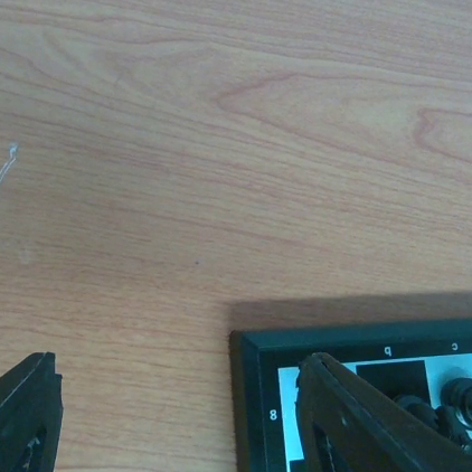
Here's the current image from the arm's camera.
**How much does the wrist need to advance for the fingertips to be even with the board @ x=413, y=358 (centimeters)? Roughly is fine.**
7 cm

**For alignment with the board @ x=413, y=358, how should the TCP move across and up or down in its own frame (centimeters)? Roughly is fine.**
Right by 10 cm, down by 5 cm

